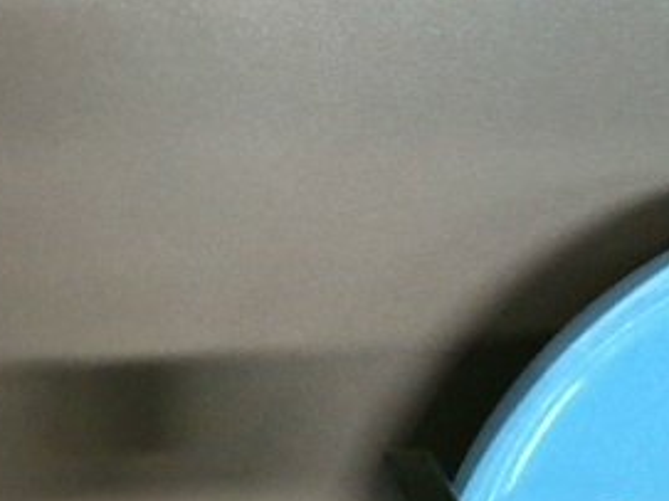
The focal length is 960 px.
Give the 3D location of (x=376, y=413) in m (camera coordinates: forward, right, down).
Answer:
(0.215, 0.008, 0.034)

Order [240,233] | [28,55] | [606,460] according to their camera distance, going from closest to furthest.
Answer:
[28,55], [240,233], [606,460]

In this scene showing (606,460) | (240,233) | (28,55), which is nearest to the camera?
(28,55)

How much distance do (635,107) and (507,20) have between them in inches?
1.36

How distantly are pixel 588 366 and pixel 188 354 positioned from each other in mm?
85

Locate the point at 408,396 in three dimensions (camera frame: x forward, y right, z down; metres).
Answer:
(0.215, 0.015, 0.030)

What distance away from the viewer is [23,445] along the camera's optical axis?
0.196 metres

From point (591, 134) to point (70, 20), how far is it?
110 millimetres

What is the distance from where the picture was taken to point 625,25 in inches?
8.08

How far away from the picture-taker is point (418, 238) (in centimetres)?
20.6

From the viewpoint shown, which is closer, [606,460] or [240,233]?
[240,233]

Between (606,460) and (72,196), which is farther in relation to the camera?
(606,460)

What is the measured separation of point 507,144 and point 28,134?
3.86 inches

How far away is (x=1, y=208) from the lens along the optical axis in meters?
0.180

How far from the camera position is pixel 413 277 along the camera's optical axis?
0.208m

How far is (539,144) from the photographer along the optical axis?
0.207 m

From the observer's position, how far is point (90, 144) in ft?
0.596

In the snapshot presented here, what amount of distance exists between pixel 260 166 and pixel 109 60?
0.122 feet

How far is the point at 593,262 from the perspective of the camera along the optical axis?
0.218m

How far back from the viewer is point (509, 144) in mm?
205

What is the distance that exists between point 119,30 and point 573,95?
0.095 metres

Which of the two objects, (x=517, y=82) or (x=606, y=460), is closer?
(x=517, y=82)

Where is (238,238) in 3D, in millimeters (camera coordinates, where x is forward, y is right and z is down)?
(195, -20, -3)
